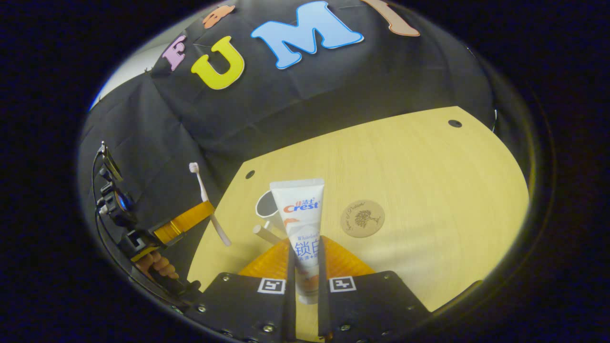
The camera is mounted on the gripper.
Along the viewing direction, how far away is the desk at pixel (405, 161)?
A. 0.339 metres
B. 1.142 metres
C. 0.622 metres
Answer:
A
How far into the scene is the toothpaste at pixel (299, 209), counting from the camera?
A. 0.223 metres
B. 0.476 metres
C. 0.104 metres
D. 1.016 metres
Answer:
C
Is the coaster at pixel (363, 218) or is pixel (302, 279) the farther one from the camera?
A. pixel (302, 279)
B. the coaster at pixel (363, 218)
Answer:
B
how far is it pixel (359, 145) to the coaster at pixel (363, 218)
A. 0.292 metres
B. 0.183 metres
Answer:
A
Pixel (364, 250) and the desk at pixel (405, 161): distance?
A. 0.513 metres
B. 0.142 metres
C. 0.270 metres
D. 0.075 metres
Answer:
C
How far back from the lens is pixel (190, 175)?
A. 1.672 metres
B. 0.836 metres
C. 2.365 metres
D. 1.183 metres
Answer:
B
Please report how much more distance separates the camera from pixel (316, 158) than from the cup at pixel (267, 206).
A. 0.211 metres
B. 0.129 metres
Answer:
A
